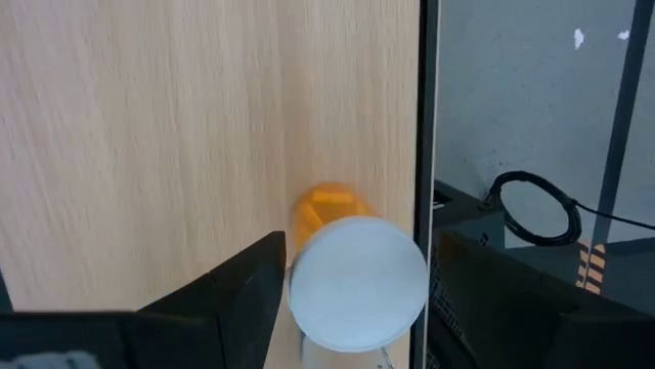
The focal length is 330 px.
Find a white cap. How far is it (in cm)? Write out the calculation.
Location: (358, 285)
Endpoints: (322, 345), (394, 225)
Span in pixels = sqrt((394 - 322)**2 + (345 - 225)**2) = 140 px
Actual span ~ 4.4 cm
Distance from the camera = focal length * actual span / span in pixels = 330 * 4.4 / 140 = 10.4 cm
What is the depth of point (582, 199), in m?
1.261
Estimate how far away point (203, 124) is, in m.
0.146
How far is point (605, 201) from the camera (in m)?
1.277
